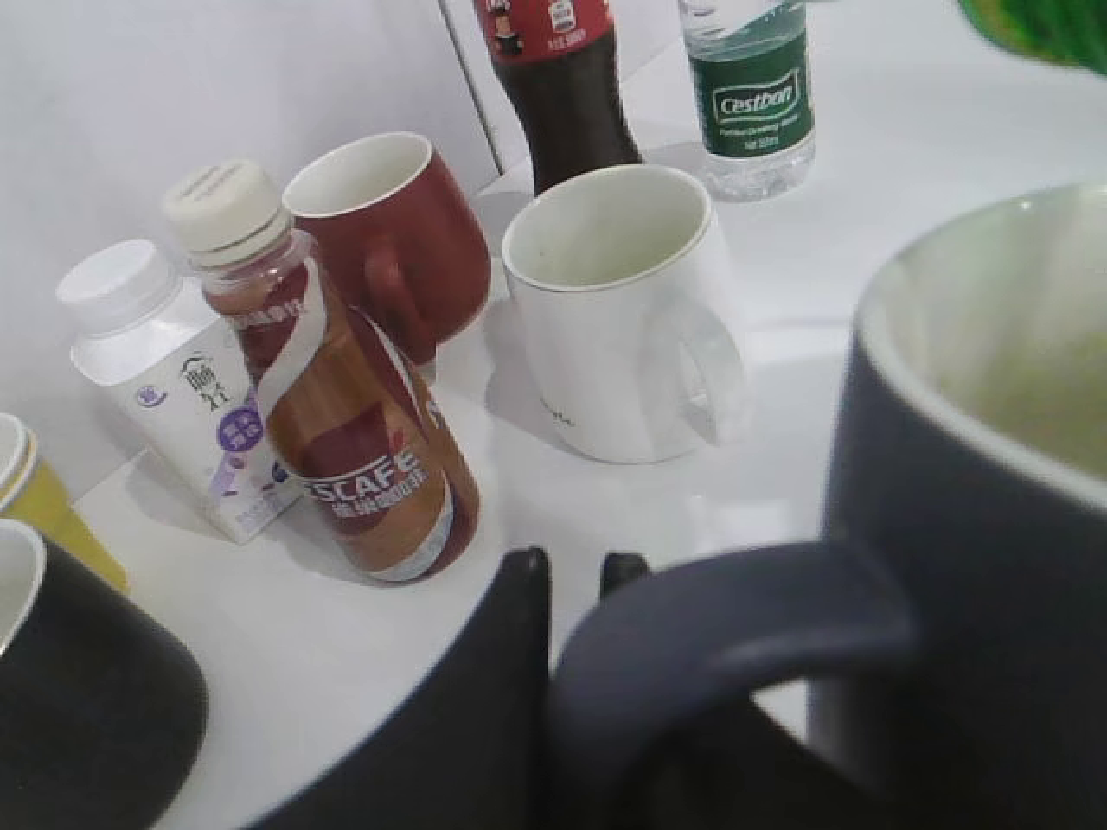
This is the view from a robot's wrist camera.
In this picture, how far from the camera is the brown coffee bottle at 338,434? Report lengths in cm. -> 27.7
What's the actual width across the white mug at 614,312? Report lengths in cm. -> 7.8
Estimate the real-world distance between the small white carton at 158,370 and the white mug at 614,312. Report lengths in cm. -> 17.0
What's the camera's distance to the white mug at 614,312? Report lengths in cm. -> 29.1
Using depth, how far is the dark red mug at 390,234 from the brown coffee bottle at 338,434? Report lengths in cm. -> 14.6
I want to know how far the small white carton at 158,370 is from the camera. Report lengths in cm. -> 31.7
